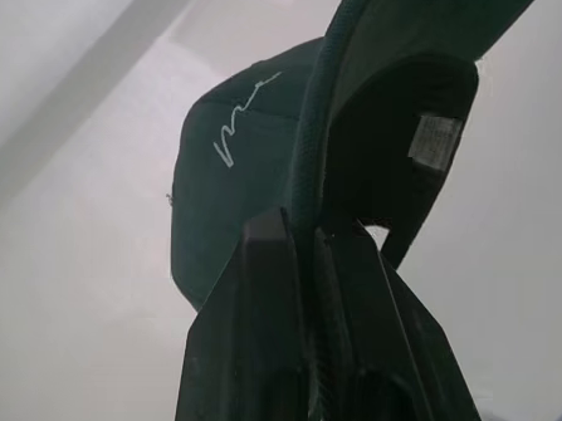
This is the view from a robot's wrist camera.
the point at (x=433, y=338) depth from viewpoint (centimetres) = 7.1
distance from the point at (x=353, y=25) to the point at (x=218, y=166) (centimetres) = 8.0
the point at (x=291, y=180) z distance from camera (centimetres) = 9.3
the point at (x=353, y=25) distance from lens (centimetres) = 8.7
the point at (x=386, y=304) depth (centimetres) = 7.0
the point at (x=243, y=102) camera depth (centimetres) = 15.3
